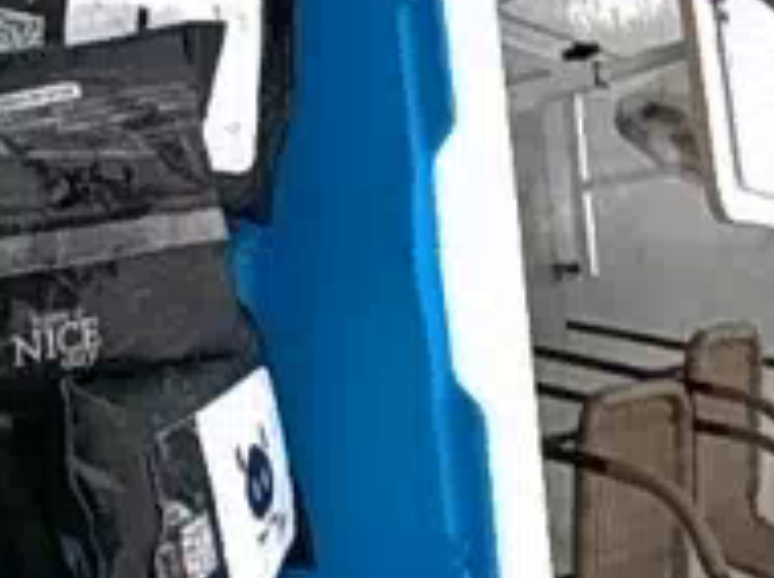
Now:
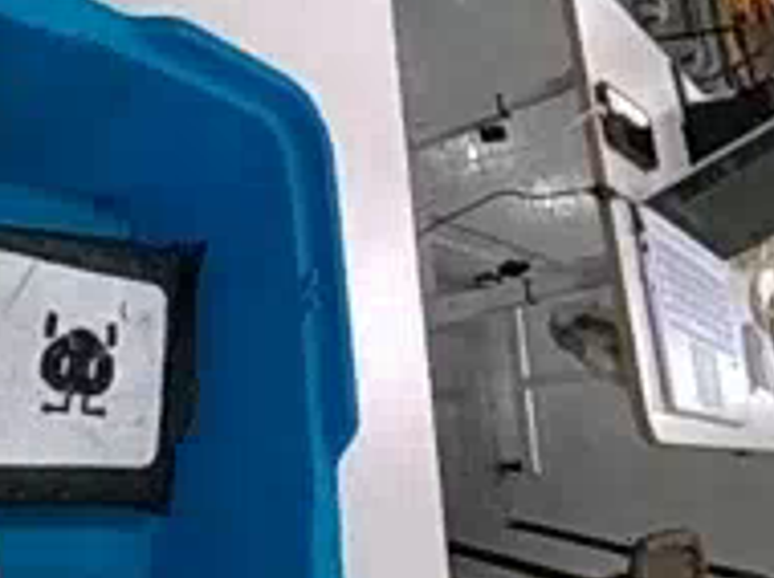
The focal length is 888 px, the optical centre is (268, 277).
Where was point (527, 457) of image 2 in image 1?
[585, 259]
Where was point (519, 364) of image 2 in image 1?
[578, 167]
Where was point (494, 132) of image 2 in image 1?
out of view
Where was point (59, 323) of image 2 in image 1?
[150, 19]
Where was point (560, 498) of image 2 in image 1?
[616, 297]
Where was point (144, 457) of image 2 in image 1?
[242, 163]
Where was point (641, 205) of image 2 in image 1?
out of view
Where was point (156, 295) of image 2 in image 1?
out of view
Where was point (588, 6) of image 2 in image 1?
out of view
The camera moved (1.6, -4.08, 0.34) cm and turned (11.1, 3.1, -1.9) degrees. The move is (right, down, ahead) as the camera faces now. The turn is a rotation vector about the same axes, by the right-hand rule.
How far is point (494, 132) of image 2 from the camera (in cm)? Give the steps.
Match in image 1: out of view, so can't triangulate
Depth by eye ≈ 121.7 cm
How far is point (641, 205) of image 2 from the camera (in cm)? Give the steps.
Match in image 1: out of view, so can't triangulate
Depth by eye ≈ 102.8 cm
